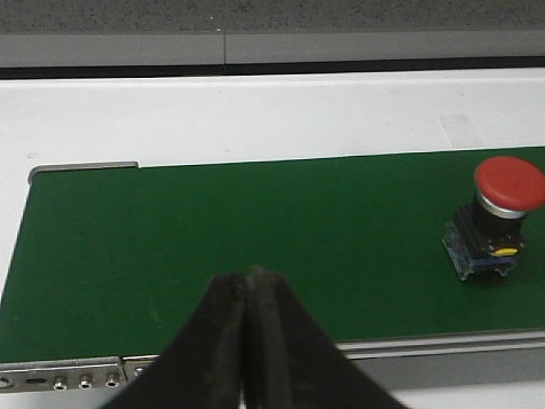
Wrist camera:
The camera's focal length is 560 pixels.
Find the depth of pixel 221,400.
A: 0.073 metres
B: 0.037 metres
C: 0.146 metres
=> A
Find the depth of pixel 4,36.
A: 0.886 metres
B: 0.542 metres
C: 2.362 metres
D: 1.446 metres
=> B
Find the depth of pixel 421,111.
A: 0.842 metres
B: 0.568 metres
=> B
